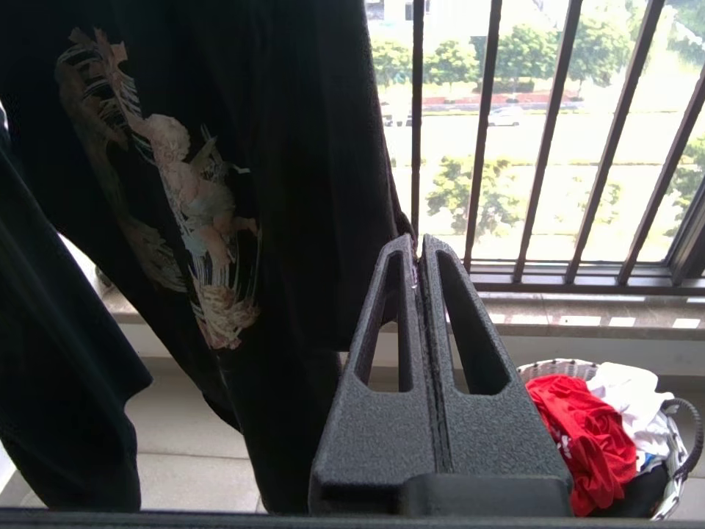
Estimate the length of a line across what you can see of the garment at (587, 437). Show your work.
Actual span ≈ 24.1 cm
Endpoints: (564, 375), (612, 502)
Span in the image = √((612 − 564)² + (502 − 375)²) = 136 px
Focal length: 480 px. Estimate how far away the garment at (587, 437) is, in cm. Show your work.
Distance = focal length × actual span ÷ span in the image = 480 × 24.1 ÷ 136 = 85.1 cm
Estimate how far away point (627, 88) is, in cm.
84.6
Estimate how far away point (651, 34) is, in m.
0.783
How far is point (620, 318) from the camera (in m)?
1.124
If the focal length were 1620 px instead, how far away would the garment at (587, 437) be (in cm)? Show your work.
Distance = focal length × actual span ÷ span in the image = 1620 × 24.1 ÷ 136 = 287.1 cm
